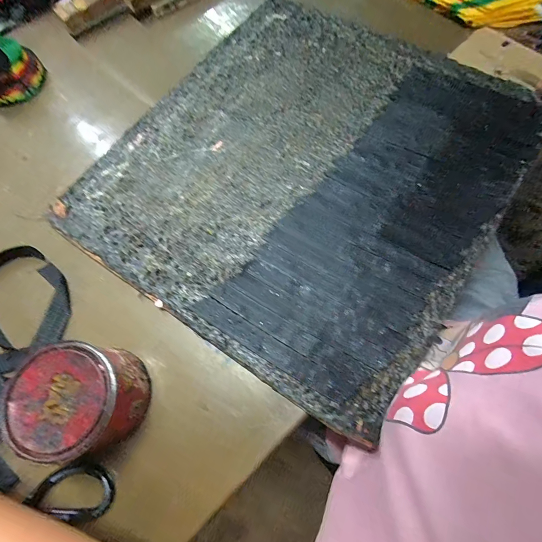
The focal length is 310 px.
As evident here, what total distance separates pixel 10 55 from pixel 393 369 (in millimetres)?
754

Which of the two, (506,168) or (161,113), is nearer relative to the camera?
(506,168)

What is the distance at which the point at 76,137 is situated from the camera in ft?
1.65

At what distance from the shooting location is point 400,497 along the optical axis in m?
0.21

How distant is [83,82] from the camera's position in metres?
0.54

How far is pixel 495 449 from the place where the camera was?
191 mm

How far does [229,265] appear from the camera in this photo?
40.0 centimetres

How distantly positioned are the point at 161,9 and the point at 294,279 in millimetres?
609

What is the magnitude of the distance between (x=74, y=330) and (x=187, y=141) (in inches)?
12.31

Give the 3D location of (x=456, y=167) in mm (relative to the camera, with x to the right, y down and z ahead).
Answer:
(265, -148, 440)

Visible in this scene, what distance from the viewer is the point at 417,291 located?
379 millimetres

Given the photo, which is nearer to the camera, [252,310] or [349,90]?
[252,310]

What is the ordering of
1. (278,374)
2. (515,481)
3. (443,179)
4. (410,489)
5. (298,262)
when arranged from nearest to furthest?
(515,481) < (410,489) < (278,374) < (298,262) < (443,179)

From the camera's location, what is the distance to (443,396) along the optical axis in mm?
258

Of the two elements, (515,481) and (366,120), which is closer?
(515,481)

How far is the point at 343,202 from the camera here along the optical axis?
42.4 centimetres

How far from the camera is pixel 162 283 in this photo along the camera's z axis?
396 mm

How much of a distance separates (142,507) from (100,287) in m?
0.26

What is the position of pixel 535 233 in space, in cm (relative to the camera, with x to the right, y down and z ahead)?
(62.1, -8.8, 72.6)

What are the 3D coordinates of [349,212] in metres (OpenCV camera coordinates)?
(0.106, -0.080, 0.417)

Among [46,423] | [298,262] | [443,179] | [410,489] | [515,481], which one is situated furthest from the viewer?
[443,179]

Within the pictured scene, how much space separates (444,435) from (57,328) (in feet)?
1.41

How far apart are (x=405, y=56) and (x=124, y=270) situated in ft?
1.83
